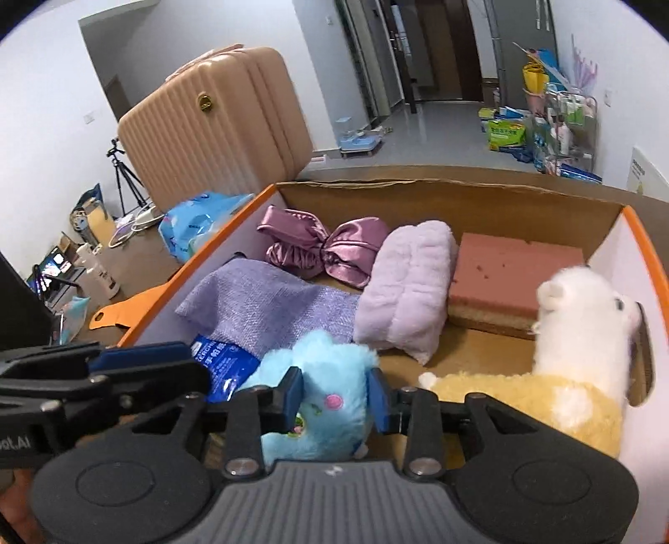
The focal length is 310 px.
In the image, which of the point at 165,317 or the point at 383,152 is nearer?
the point at 165,317

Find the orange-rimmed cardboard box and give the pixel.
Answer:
(644,239)

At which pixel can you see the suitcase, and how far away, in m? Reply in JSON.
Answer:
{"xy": [217, 126], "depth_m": 0.328}

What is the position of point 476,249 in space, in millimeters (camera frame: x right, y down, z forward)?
(102, -39, 209)

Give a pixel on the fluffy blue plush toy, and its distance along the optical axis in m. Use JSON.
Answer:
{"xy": [323, 402], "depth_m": 0.129}

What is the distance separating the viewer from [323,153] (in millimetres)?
2609

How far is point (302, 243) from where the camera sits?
0.26 m

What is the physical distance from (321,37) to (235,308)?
291.1cm

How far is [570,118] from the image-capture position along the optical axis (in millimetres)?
1007

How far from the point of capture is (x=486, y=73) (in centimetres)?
280.9

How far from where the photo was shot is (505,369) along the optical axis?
0.17 meters

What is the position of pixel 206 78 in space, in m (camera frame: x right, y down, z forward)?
(-0.155, -0.270, 0.278)

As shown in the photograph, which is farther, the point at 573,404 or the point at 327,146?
the point at 327,146

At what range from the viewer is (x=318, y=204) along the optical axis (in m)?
0.29

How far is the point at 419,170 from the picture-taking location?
394mm

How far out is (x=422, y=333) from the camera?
181mm

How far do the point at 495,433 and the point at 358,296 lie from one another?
181mm

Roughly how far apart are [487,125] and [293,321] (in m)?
2.58

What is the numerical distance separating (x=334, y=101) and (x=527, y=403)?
9.455 feet

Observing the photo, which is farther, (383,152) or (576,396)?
(383,152)
